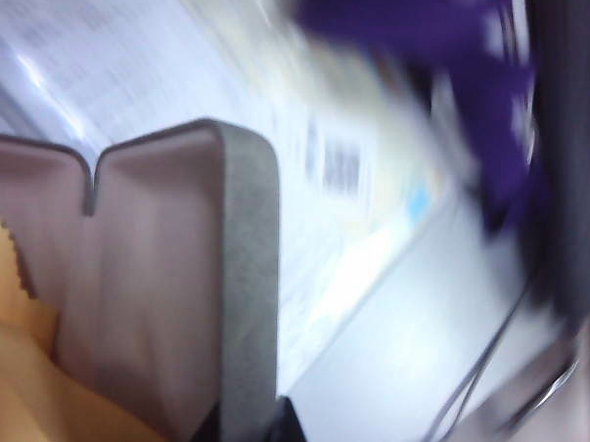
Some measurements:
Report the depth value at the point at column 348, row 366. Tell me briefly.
289 millimeters.

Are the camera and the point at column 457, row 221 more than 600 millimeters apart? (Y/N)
N.

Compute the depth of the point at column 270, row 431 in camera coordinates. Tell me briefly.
Estimated at 81 millimeters.

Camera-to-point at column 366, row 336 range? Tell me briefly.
296 millimeters, roughly.

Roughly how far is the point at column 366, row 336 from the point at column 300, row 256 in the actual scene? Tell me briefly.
approx 78 millimeters

